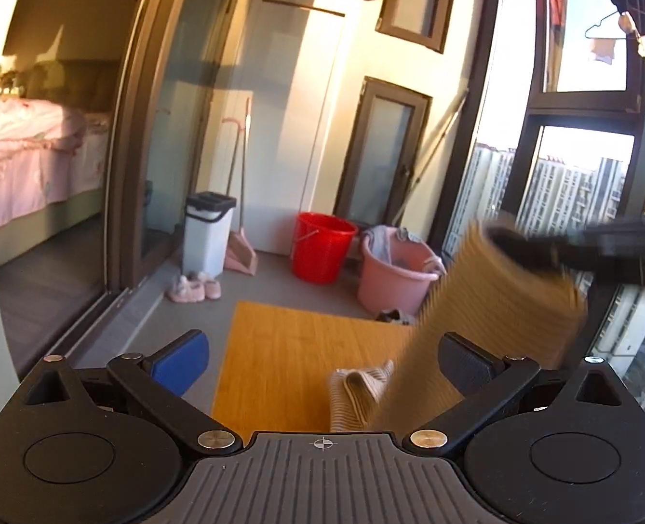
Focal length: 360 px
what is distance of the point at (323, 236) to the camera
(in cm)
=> Looks like 181.0 cm.
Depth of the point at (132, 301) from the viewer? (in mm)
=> 1281 mm, roughly.
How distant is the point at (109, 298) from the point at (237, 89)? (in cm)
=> Looks like 131.8 cm.
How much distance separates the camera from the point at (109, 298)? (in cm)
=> I'd say 118.2 cm.
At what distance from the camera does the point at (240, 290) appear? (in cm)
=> Somewhere near 166.6 cm.
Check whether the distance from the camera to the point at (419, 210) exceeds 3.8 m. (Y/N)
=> N
